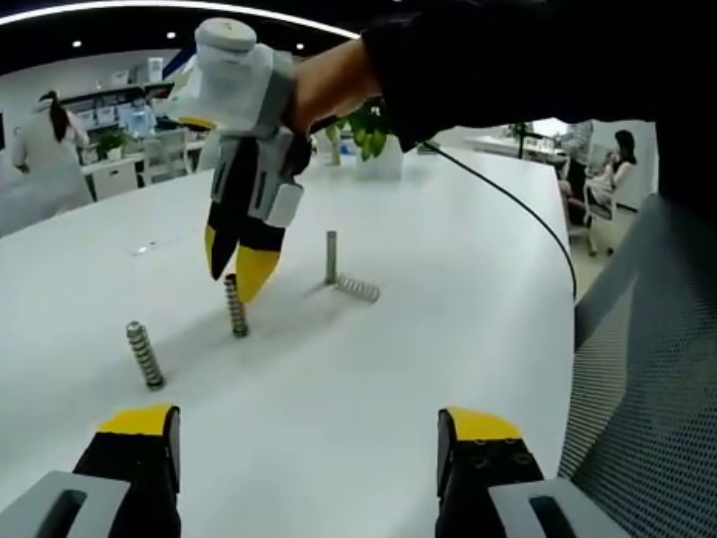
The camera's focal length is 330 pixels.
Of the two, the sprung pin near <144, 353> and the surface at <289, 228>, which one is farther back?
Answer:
the surface at <289, 228>
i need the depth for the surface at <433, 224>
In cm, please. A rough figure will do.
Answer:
56 cm
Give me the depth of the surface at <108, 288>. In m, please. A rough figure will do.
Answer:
0.33 m
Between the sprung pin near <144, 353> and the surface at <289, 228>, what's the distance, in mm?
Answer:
366 mm
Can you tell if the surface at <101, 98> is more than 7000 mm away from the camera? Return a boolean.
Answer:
false
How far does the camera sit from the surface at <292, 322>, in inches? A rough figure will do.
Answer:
12 in
